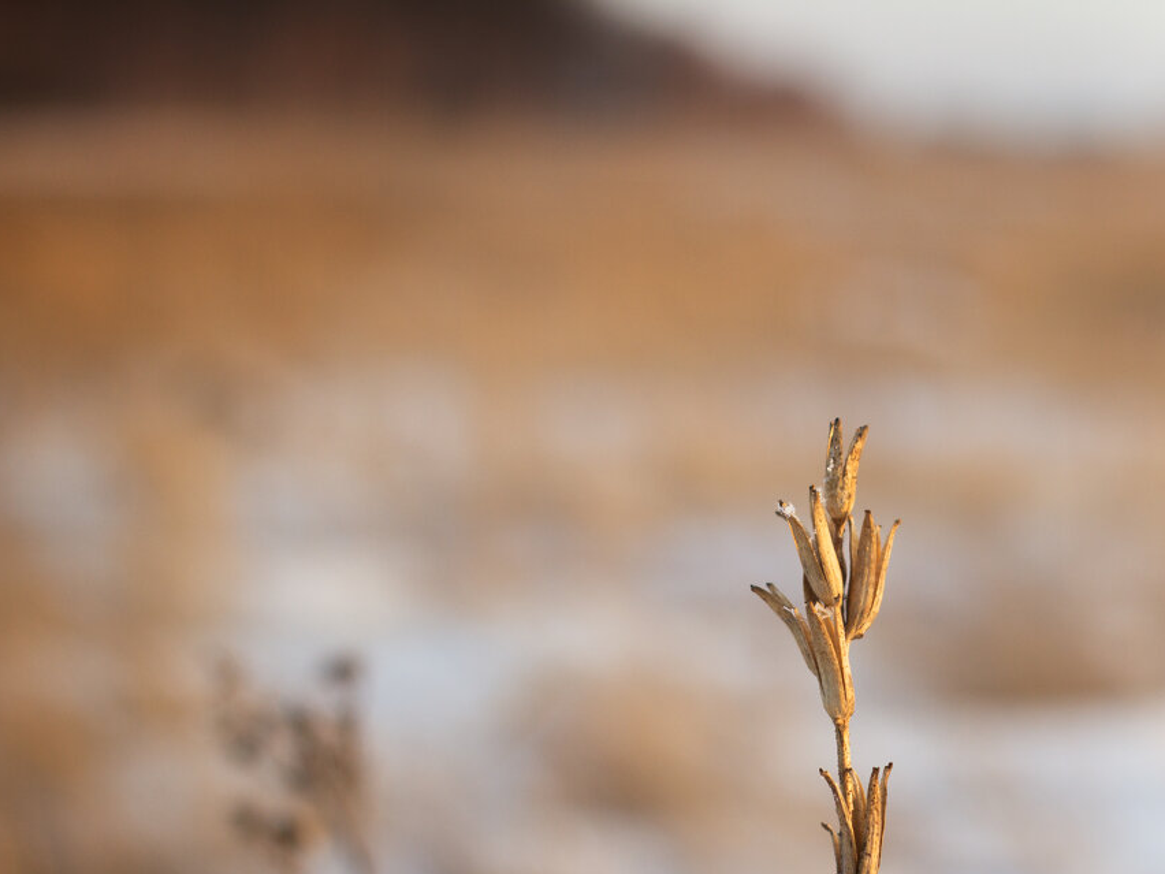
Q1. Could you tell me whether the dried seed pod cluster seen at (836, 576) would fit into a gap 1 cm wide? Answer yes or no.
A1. No.

